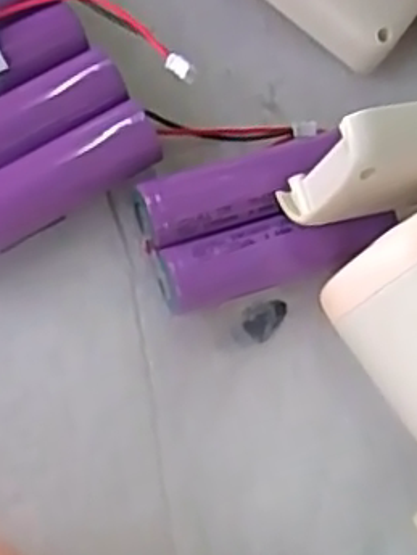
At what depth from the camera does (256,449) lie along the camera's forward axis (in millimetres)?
241

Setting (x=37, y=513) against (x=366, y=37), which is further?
(x=366, y=37)

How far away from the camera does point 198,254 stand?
0.239m

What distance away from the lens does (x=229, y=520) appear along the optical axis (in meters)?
0.235

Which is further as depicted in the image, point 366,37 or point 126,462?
point 366,37

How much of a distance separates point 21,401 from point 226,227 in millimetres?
70

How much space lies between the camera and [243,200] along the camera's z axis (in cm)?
24.1

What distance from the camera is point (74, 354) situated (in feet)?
0.785

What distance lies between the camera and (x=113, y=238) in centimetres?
25.2

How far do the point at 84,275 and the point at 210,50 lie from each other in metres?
0.080

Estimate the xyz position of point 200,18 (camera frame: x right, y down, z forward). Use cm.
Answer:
(-0.2, -7.7, 27.7)

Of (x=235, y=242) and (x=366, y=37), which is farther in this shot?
(x=366, y=37)

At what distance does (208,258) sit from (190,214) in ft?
0.040

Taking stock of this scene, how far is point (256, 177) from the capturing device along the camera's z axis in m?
0.242

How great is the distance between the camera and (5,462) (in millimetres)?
230

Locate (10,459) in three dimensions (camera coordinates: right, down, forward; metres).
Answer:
(-0.050, 0.046, 0.230)

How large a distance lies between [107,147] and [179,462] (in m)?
0.085

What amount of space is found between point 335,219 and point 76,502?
9.8 centimetres

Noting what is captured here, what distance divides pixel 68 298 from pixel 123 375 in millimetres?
26

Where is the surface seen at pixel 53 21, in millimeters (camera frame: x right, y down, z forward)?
(-42, -70, 254)

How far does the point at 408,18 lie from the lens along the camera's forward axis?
10.71 inches
